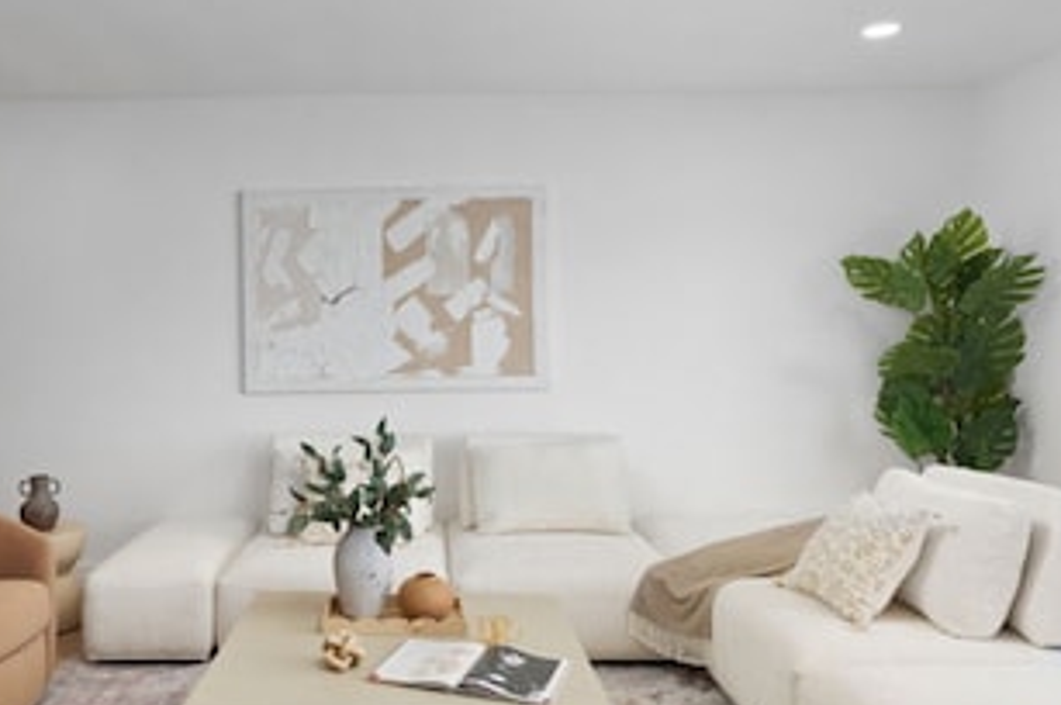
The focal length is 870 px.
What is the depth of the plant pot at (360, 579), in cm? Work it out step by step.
Endpoints: (363, 528), (363, 620)
Real size: about 28.0 cm
Size in pixels = 620 - 528 = 92 px
Distance from the camera = focal length * real size / size in pixels = 870 * 28.0 / 92 = 264.8 cm
